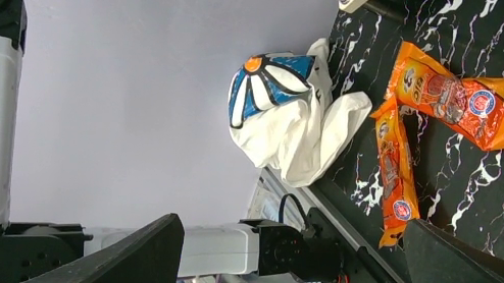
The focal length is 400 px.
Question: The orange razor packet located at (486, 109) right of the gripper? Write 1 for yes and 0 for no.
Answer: 1

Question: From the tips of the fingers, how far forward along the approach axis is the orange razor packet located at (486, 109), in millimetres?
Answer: 213 millimetres forward.

